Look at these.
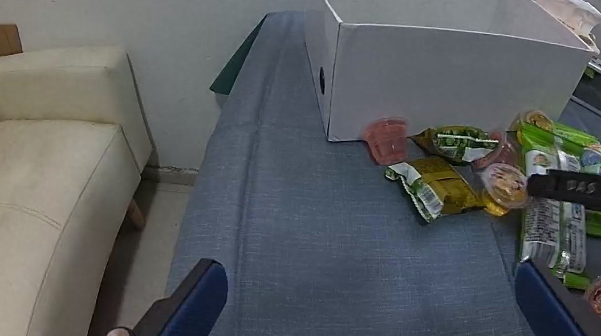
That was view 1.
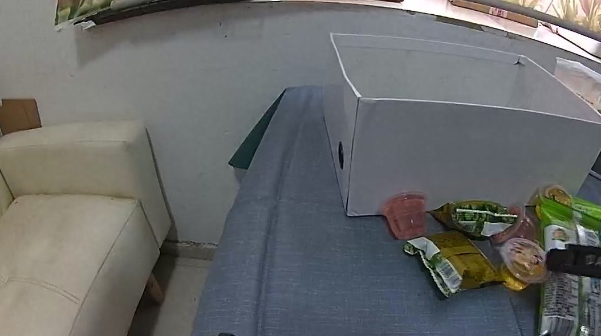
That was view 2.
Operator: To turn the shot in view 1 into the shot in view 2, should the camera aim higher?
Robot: yes
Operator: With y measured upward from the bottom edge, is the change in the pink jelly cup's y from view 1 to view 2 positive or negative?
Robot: negative
